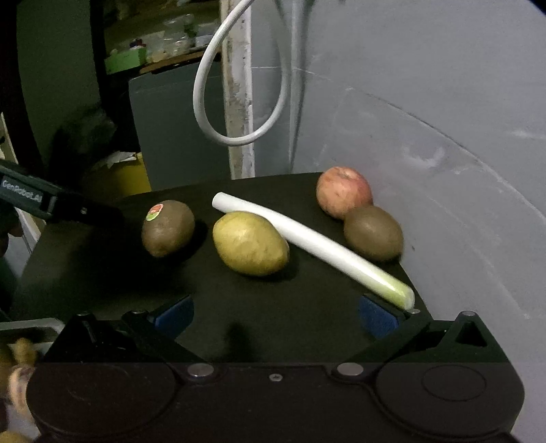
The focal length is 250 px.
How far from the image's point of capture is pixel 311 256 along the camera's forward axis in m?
0.255

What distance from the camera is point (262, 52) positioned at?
17.28 inches

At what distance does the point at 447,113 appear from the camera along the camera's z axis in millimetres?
151

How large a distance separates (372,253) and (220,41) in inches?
15.33

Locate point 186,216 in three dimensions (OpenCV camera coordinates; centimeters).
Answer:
(-9.0, -1.9, 24.5)

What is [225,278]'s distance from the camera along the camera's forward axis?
233 millimetres

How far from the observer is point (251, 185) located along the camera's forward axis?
352 mm

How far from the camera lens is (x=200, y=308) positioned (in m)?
0.209

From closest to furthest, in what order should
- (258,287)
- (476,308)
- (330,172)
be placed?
(476,308) → (258,287) → (330,172)

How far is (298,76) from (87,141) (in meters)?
1.301

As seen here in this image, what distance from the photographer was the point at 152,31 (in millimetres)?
1139

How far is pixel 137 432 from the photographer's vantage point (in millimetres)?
31

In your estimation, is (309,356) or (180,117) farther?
(180,117)

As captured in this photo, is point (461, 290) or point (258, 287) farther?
point (258, 287)

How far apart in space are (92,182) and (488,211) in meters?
1.747

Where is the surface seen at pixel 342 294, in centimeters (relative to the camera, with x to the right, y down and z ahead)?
(6.0, 5.4, 22.3)

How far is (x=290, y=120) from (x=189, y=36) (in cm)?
140.0

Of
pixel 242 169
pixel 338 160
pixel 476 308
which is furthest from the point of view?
pixel 242 169

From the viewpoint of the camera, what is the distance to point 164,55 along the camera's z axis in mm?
1267

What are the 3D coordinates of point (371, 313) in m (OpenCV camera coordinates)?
(0.047, 0.038, 0.115)

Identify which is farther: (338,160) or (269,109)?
(269,109)

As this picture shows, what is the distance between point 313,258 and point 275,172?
441 mm

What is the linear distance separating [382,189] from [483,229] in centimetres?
14.1
